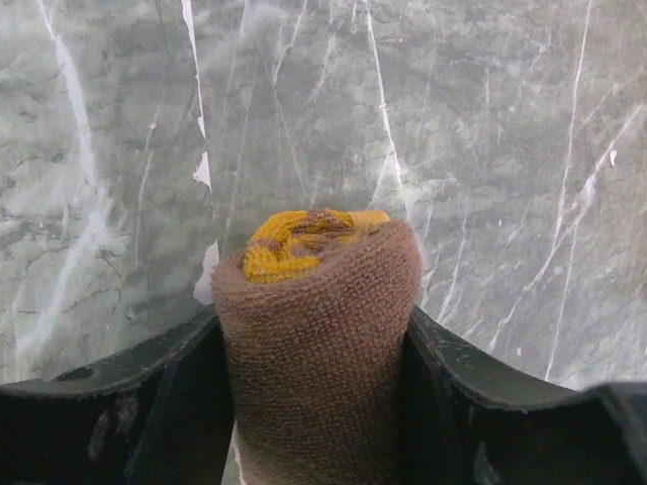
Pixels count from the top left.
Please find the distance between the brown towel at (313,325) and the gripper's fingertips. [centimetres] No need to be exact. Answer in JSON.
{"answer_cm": 5}

